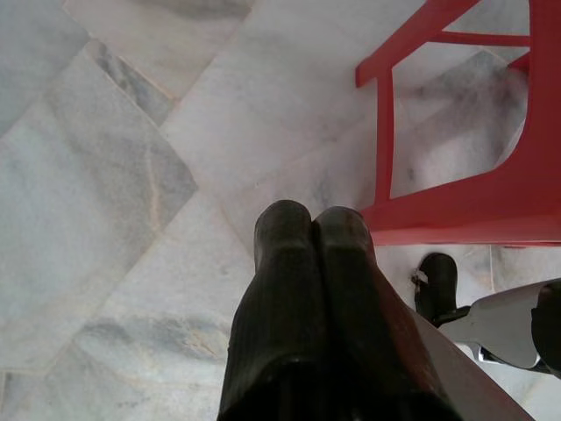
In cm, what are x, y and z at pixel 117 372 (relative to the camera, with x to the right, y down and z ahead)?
(-29.2, 28.6, 62.7)

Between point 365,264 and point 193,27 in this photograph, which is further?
point 193,27

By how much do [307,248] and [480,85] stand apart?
2.393 ft

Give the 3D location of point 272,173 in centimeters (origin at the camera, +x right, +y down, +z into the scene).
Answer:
(-2.0, -6.7, 64.4)

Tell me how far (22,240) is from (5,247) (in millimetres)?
31

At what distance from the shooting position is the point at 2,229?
0.632 m

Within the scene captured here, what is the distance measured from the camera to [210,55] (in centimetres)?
64.8

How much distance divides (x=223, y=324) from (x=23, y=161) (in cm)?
46.4

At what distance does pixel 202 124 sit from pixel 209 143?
3.7 cm

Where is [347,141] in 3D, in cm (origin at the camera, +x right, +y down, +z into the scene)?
(11.7, -12.5, 65.0)

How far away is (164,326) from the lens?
2.071 feet

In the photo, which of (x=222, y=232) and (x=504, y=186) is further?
(x=222, y=232)

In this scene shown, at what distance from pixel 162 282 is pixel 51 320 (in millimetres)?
206

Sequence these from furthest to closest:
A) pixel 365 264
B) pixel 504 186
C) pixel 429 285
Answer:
pixel 429 285 > pixel 504 186 > pixel 365 264

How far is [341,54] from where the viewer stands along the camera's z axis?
0.655m

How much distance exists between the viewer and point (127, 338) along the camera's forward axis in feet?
2.064

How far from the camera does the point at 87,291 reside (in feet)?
2.068

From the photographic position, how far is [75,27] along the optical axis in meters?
0.642

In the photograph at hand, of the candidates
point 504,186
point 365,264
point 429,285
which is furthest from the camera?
point 429,285

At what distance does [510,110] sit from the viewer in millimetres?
665

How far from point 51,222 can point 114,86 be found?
270mm

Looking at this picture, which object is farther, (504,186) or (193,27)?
(193,27)

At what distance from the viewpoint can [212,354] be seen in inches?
24.91
